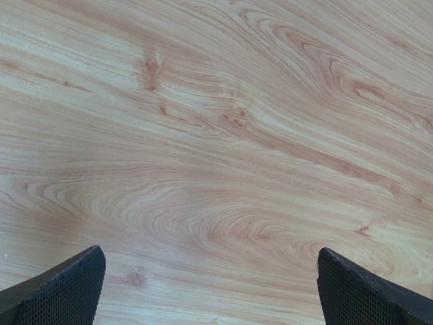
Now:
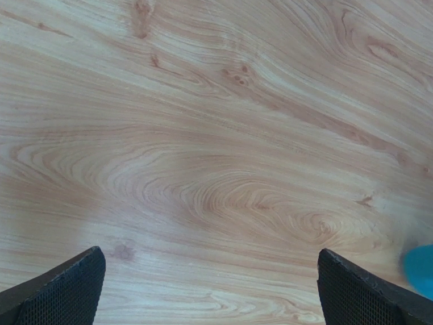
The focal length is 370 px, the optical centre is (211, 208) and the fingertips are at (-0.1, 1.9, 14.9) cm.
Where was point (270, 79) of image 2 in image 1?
[266, 122]
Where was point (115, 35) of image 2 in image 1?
[128, 89]
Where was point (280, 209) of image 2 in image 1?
[281, 239]
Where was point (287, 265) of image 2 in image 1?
[289, 291]
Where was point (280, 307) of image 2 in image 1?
out of view
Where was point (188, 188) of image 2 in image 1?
[194, 220]
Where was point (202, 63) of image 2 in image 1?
[204, 110]
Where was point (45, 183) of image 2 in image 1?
[67, 217]
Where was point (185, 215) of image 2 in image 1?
[191, 245]
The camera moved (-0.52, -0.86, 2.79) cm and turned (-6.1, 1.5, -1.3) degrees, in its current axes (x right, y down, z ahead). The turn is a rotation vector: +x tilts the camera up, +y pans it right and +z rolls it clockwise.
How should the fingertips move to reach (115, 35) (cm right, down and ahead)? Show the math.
Match in image 1: (128, 89)
Lens distortion: small
With the camera's turn undone = (128, 89) rotated by (6.1, -1.5, 1.3) degrees = (117, 41)
Parallax in y = 41 - 35 = 6 px, too small to triangulate
Depth by eye ≈ 25.2 cm
Right of the camera = (x - centre x) × depth / focal length = (115 - 211) × 25.2 / 370 = -6.5 cm
Down from the camera = (y - centre y) × depth / focal length = (35 - 208) × 25.2 / 370 = -11.8 cm
From the fingertips = (right, down, depth) - fingertips = (-6.5, -11.8, 25.2) - (-0.1, 1.9, 14.9) = (-6.4, -13.7, 10.3) cm
Would the fingertips close on that exact spot? no
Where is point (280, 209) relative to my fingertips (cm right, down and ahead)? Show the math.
Match in image 1: (281, 239)
Lens distortion: small
With the camera's turn undone = (281, 239) rotated by (6.1, -1.5, 1.3) degrees = (271, 201)
Parallax in x = 271 - 280 = -9 px, too small to triangulate
Depth by eye ≈ 33.7 cm
Right of the camera = (x - centre x) × depth / focal length = (280 - 211) × 33.7 / 370 = 6.3 cm
Down from the camera = (y - centre y) × depth / focal length = (209 - 208) × 33.7 / 370 = 0.1 cm
From the fingertips = (right, down, depth) - fingertips = (6.3, 0.1, 33.7) - (-0.1, 1.9, 14.9) = (6.4, -1.8, 18.8) cm
Would the fingertips close on that exact spot? no
